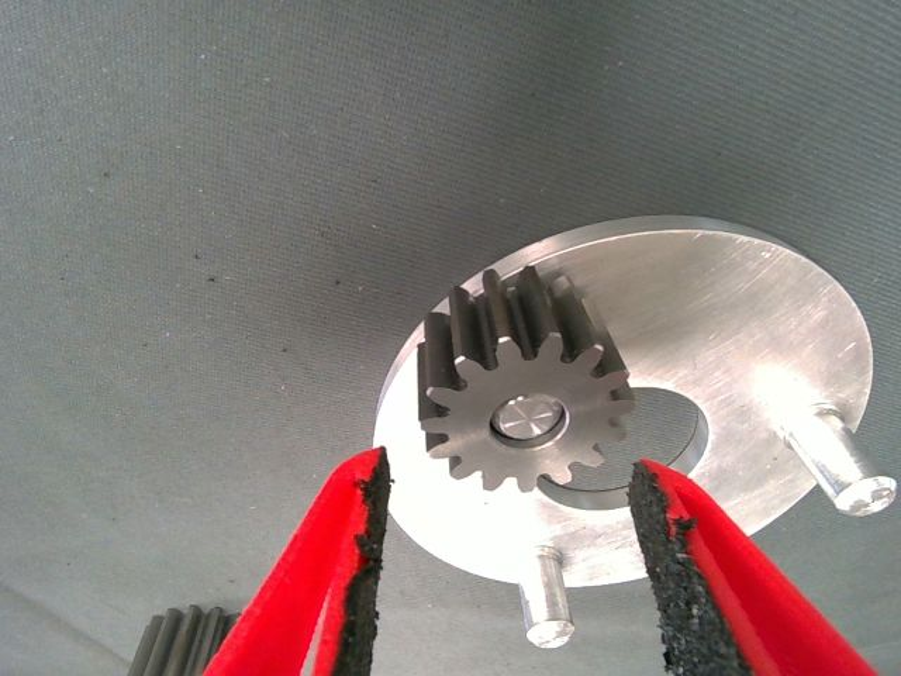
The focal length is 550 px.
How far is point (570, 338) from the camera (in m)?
0.099
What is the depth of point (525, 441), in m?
0.110
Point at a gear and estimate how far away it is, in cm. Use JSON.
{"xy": [524, 383], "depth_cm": 9.7}
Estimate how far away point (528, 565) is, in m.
0.177
